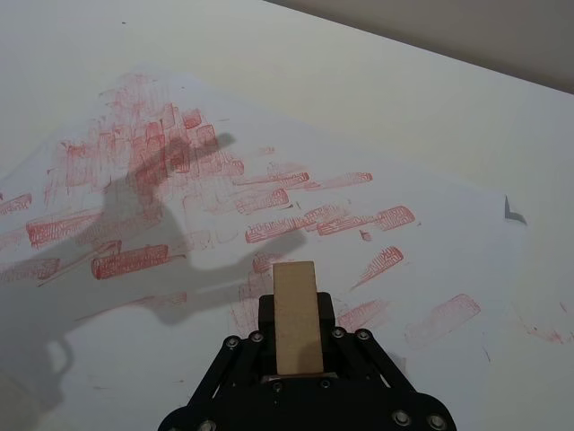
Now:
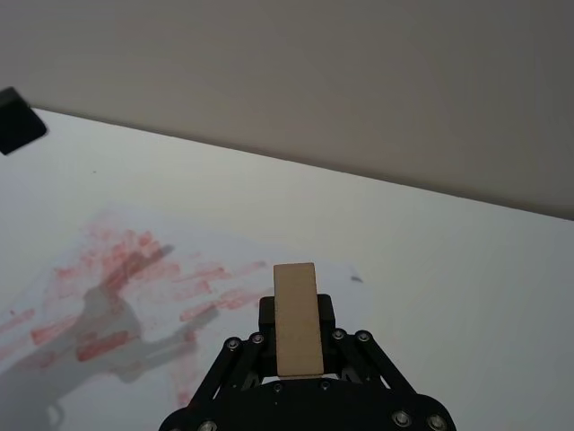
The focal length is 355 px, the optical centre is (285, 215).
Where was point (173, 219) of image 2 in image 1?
[233, 98]
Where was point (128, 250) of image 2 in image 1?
[169, 131]
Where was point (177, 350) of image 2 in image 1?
[242, 284]
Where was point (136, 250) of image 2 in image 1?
[180, 134]
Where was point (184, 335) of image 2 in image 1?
[252, 263]
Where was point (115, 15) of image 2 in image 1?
out of view
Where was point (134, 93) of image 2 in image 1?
out of view
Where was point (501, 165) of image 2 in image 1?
out of view
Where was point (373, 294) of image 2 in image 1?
[538, 243]
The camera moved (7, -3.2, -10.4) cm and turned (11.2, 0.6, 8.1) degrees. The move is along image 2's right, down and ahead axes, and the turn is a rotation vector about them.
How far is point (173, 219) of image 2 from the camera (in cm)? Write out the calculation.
Same point in image 1: (233, 98)
Lens distortion: small
Without the rotation = (233, 98) rotated by (-11.2, -0.6, -8.1) degrees = (221, 179)
Disparity in x = 221 - 173 = 48 px
Pixels from centre = 221 - 285 = -64 px
Depth = (focal length × move right - pixels from centre × move ahead) / disparity = (355 × 7 - (-64) × (-10.4)) / 48 = (2485 - 665.6) / 48 = 1819.4 / 48 = 37.9 cm
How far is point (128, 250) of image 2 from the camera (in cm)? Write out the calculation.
Same point in image 1: (169, 131)
Lens distortion: small
Without the rotation = (169, 131) rotated by (-11.2, -0.6, -8.1) degrees = (162, 218)
Disparity in x = 162 - 128 = 34 px
Pixels from centre = 162 - 285 = -123 px
Depth = (focal length × move right - pixels from centre × move ahead) / disparity = (355 × 7 - (-123) × (-10.4)) / 34 = (2485 - 1279.2) / 34 = 1205.8 / 34 = 35.5 cm
